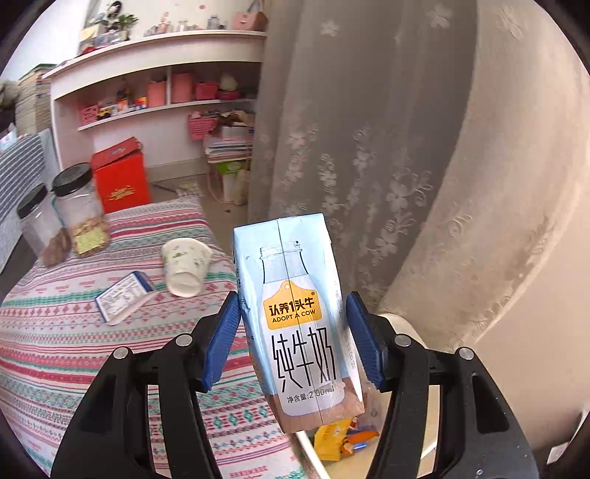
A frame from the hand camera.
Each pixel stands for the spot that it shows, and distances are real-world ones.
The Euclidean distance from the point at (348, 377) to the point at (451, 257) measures 19.3 cm.
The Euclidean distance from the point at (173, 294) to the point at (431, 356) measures 33.4 cm.
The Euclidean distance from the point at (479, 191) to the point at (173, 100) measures 112.1 cm.
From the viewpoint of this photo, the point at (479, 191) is 16.0 cm away.
